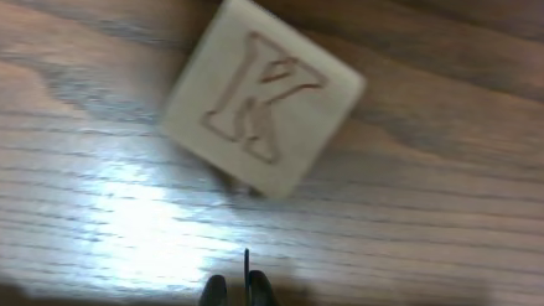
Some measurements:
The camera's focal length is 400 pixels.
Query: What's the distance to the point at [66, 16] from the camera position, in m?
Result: Roughly 0.095m
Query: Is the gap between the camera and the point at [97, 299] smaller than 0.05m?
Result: Nope
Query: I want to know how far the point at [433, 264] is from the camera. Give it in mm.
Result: Roughly 127mm
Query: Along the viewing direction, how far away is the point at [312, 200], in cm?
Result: Roughly 11.7cm
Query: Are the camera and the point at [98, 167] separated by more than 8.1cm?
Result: Yep
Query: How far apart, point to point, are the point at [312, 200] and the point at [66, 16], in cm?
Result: Roughly 8.1cm
